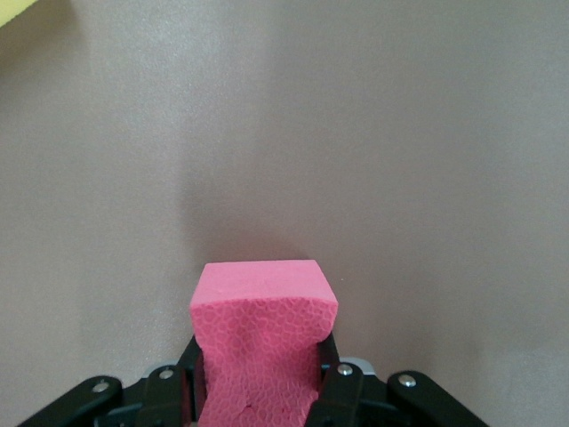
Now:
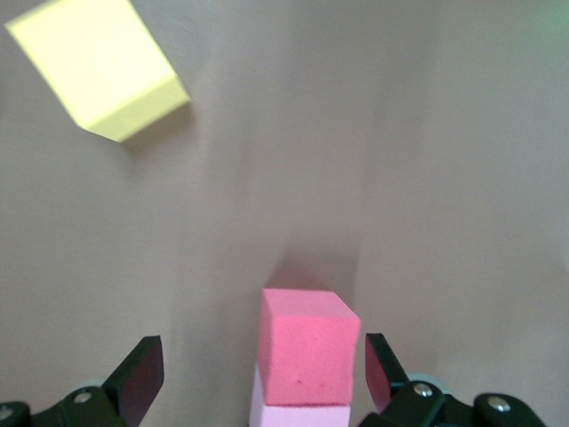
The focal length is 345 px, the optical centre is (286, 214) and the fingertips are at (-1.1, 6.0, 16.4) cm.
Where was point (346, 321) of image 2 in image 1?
[317, 300]
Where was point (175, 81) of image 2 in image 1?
out of view
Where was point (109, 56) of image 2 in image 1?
out of view
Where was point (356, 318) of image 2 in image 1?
[331, 297]
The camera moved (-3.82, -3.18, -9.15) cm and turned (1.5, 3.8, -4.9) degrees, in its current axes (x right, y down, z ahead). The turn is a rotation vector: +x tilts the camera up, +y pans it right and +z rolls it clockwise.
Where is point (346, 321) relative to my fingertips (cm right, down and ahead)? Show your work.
In image 1: (317, 300)
Lens distortion: small
With the camera's turn undone = (317, 300) rotated by (-1.5, -3.8, 4.9) degrees = (286, 311)
Parallax in x = 286 − 346 = -60 px
Pixels from centre = 286 − 286 = 0 px
Depth = (focal length × move right − pixels from centre × move ahead) ÷ parallax = (345 × (-3.82) − 0 × (-9.15)) ÷ (-60) = (-1317.9 − 0) ÷ (-60) = -1317.9 ÷ (-60) = 22.0 cm
Right of the camera = (x − centre x) × depth ÷ focal length = (346 − 286) × 22.0 ÷ 345 = 3.8 cm
Down from the camera = (y − centre y) × depth ÷ focal length = (321 − 214) × 22.0 ÷ 345 = 6.8 cm
Offset = (right, down, depth) − fingertips = (3.8, 6.8, 22.0) − (-1.1, 6.0, 16.4) = (4.9, 0.8, 5.6) cm
Between the fingers? no
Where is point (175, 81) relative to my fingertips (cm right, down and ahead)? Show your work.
In image 1: out of view, so can't triangulate
Depth ≈ 19.9 cm
Right of the camera ≈ -6.5 cm
Down from the camera ≈ -7.8 cm
Offset = (right, down, depth) − fingertips = (-6.5, -7.8, 19.9) − (-1.1, 6.0, 16.4) = (-5.4, -13.8, 3.5) cm
Between the fingers? no
